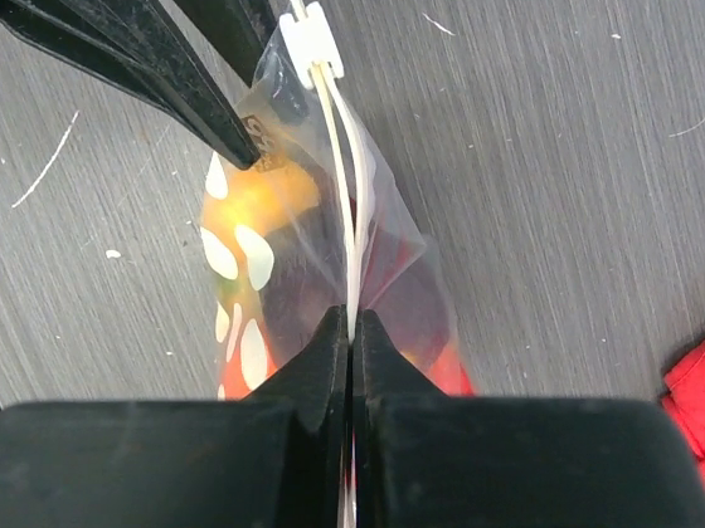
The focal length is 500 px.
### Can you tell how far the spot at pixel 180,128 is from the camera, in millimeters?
330 millimeters

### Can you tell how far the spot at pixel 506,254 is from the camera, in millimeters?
353 millimeters

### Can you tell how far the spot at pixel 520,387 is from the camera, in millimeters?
370 millimeters

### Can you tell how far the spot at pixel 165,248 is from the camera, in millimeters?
343 millimeters

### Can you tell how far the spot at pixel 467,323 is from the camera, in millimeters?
360 millimeters

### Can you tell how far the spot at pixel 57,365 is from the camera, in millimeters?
354 millimeters

